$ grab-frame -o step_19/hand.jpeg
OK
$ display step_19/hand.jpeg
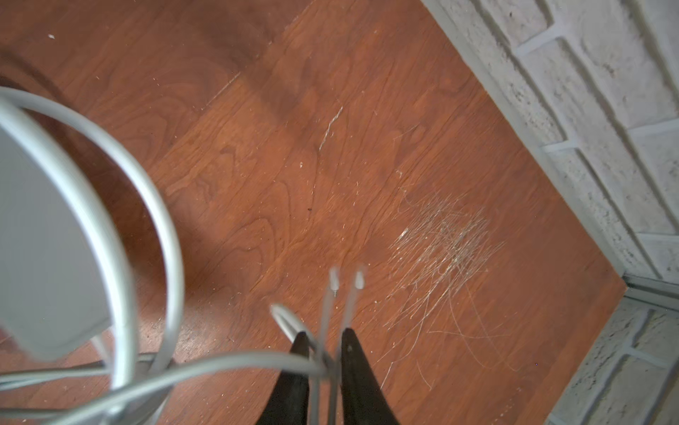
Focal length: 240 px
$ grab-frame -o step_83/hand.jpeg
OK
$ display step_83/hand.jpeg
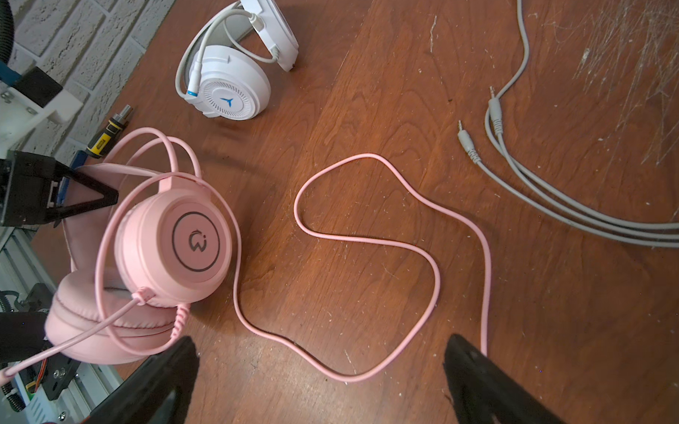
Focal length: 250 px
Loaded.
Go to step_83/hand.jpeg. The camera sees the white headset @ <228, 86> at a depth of 288 mm.
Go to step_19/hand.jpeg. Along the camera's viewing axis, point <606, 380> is 369 mm out.
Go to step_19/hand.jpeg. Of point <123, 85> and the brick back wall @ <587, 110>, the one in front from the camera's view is point <123, 85>.
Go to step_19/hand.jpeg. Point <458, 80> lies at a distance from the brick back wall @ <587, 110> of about 154 mm.
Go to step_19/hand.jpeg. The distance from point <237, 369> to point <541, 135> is 484 mm.
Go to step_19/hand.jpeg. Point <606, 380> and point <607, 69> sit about 425 mm from each other.
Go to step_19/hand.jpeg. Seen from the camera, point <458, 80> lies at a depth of 297 mm.
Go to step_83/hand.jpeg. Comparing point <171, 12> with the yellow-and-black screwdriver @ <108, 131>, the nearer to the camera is the yellow-and-black screwdriver @ <108, 131>.
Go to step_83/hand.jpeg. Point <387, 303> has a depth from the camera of 237 mm.
